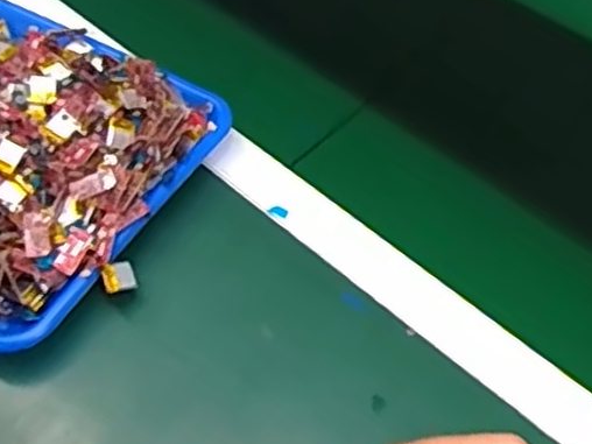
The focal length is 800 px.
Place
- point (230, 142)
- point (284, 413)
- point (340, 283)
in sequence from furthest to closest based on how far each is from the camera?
point (230, 142) → point (340, 283) → point (284, 413)

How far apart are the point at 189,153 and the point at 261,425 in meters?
0.20

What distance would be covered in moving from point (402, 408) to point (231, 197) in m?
0.19

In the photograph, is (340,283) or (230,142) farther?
(230,142)

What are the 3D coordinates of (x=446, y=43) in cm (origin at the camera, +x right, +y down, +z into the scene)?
(23.9, -28.3, 126.3)

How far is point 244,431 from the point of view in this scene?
0.48 meters

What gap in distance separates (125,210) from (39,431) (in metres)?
0.14

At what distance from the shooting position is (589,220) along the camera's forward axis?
53.75 inches

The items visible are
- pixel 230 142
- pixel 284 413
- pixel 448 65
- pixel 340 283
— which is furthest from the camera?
pixel 448 65

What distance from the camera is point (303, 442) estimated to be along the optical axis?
48.3 centimetres

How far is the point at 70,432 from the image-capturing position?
48.0cm

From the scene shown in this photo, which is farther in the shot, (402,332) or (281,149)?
(281,149)

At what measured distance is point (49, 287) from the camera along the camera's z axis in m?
0.51

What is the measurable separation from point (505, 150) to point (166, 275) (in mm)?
944

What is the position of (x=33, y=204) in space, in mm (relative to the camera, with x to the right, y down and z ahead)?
(-173, -12, 527)

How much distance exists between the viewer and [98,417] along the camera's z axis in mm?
485

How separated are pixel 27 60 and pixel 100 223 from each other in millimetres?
152

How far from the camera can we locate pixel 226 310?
523 mm

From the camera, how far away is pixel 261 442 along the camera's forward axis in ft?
1.58

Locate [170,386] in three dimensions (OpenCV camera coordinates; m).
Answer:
(-0.077, 0.100, 0.497)

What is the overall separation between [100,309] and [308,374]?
0.14 m

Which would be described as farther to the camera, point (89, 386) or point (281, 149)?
point (281, 149)

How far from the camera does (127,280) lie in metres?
0.52
